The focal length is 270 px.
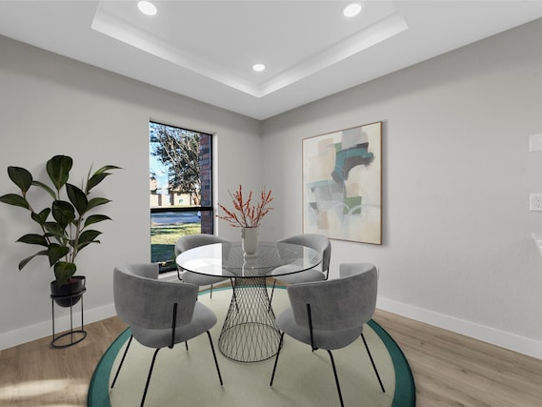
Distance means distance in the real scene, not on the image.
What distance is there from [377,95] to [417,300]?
2.26 m

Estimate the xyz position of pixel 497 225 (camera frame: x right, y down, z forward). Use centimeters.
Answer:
(193, 19, 240)

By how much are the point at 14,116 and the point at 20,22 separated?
0.74 m

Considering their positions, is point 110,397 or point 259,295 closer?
point 110,397

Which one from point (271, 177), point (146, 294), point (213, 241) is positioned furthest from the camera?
point (271, 177)

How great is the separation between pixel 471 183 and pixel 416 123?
790 mm

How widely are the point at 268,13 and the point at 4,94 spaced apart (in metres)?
2.32

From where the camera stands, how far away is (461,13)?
2.10 m

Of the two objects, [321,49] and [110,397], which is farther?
[321,49]

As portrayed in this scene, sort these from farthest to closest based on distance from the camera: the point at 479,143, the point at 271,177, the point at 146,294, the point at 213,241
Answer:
the point at 271,177
the point at 213,241
the point at 479,143
the point at 146,294

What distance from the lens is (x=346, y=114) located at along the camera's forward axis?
11.2 feet

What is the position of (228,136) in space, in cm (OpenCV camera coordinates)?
(-66, -101, 405)

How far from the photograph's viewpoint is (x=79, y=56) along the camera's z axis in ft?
8.17

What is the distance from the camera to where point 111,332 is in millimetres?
2461

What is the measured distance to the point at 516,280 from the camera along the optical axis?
2312 millimetres

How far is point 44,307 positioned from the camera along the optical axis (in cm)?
235

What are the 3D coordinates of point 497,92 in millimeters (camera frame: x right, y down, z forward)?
(1918, -938, 2382)

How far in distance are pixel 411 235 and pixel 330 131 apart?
1.62 m

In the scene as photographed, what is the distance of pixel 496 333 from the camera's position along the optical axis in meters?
2.39

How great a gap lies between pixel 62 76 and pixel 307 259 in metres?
2.83

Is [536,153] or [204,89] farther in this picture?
[204,89]

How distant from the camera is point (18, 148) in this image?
2225 millimetres

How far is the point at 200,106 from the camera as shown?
12.1 ft
